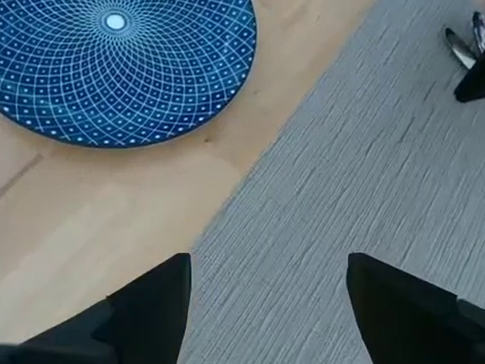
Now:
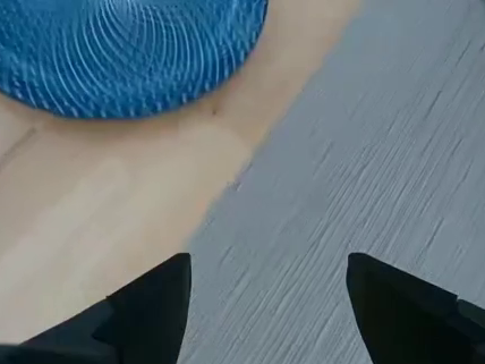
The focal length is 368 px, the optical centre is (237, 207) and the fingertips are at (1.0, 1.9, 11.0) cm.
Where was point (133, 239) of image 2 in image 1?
[132, 257]
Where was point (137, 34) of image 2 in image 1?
[137, 68]
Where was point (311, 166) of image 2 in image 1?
[295, 190]
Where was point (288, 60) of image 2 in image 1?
[274, 95]
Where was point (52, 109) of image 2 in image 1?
[59, 136]
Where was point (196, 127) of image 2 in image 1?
[191, 155]
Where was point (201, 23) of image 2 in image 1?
[195, 60]
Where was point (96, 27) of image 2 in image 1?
[100, 61]
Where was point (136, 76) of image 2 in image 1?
[136, 107]
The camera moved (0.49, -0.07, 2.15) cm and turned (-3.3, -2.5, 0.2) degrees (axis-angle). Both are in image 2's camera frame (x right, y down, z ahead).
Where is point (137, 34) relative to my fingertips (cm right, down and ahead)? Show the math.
In image 1: (137, 68)
Lens distortion: small
Corrected for the turn = (137, 68) rotated by (3.3, 2.5, -0.2) degrees = (151, 45)
Shift in x = 151 - 137 = 14 px
Pixels from centre = 151 - 237 = -86 px
Depth = (focal length * move right - pixels from centre * move ahead) / shift = (368 * 0.49 - (-86) * 2.15) / 14 = (180.32 - (-184.9)) / 14 = 365.22 / 14 = 26.1 cm
Right of the camera = (x - centre x) * depth / focal length = (137 - 237) * 26.1 / 368 = -7.1 cm
Down from the camera = (y - centre y) * depth / focal length = (34 - 207) * 26.1 / 368 = -12.3 cm
Offset = (right, down, depth) - fingertips = (-7.1, -12.3, 26.1) - (1.0, 1.9, 11.0) = (-8.1, -14.2, 15.1) cm
Is that point where the fingertips would close? no
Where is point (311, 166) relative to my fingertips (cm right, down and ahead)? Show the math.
In image 1: (295, 190)
Lens distortion: small
Corrected for the turn = (295, 190) rotated by (3.3, 2.5, -0.2) degrees = (312, 168)
Shift in y = 168 - 166 = 2 px, too small to triangulate
Estimated depth: about 26.2 cm
Right of the camera = (x - centre x) * depth / focal length = (311 - 237) * 26.2 / 368 = 5.3 cm
Down from the camera = (y - centre y) * depth / focal length = (166 - 207) * 26.2 / 368 = -2.9 cm
Offset = (right, down, depth) - fingertips = (5.3, -2.9, 26.2) - (1.0, 1.9, 11.0) = (4.3, -4.8, 15.2) cm
Is that point where the fingertips would close? no
